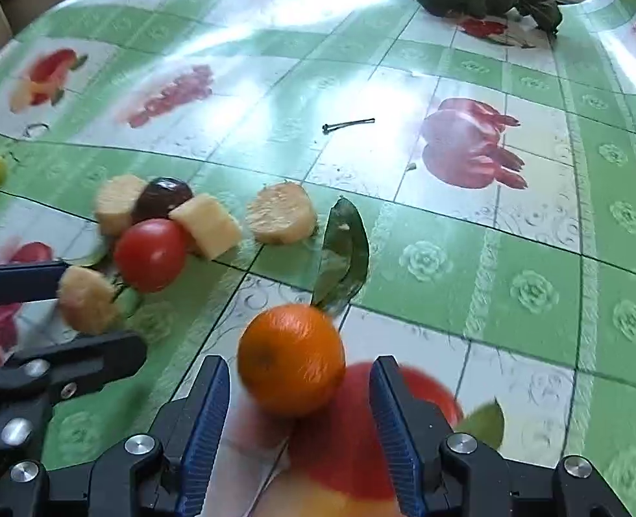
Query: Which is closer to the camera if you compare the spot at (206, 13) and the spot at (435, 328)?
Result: Should be the spot at (435, 328).
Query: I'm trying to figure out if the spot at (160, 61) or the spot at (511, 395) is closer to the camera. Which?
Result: That's the spot at (511, 395).
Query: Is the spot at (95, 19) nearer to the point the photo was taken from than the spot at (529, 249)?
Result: no
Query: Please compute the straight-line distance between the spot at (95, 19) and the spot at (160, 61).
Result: Straight line: 14.0 cm.
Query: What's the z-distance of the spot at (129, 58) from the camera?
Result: It's 32.7 cm away.
